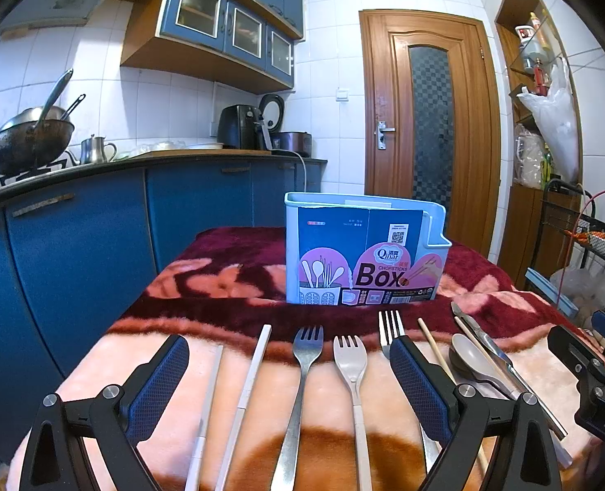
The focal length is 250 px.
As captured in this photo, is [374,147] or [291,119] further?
[291,119]

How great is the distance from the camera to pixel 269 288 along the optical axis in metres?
0.314

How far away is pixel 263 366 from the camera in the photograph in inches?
6.83

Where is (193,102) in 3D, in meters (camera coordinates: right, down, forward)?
(-0.588, -0.812, 1.159)

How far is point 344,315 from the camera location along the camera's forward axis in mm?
245

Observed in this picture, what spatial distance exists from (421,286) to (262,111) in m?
1.481

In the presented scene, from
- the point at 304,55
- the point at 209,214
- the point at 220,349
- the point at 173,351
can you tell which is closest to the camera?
the point at 173,351

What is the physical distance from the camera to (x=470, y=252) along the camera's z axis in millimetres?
433

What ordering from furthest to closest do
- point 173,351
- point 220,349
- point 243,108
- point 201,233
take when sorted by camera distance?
point 243,108
point 201,233
point 220,349
point 173,351

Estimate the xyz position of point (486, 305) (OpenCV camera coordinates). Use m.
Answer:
(0.232, 0.069, 0.250)

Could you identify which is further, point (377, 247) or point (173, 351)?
point (377, 247)

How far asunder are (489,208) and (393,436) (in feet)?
5.226

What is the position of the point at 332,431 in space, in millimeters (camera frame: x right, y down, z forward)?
(19, 111, 121)

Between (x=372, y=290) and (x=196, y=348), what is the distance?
0.184 metres

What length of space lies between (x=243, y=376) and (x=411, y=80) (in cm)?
168.4

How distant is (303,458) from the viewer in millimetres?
103

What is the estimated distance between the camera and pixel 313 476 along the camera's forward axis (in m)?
0.092

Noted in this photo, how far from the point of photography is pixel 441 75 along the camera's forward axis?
1.116 m

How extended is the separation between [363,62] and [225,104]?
91.8cm

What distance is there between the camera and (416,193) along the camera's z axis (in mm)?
1410

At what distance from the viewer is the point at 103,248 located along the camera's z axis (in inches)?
17.99

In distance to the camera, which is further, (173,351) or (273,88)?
(273,88)

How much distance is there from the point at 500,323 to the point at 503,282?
0.172 meters
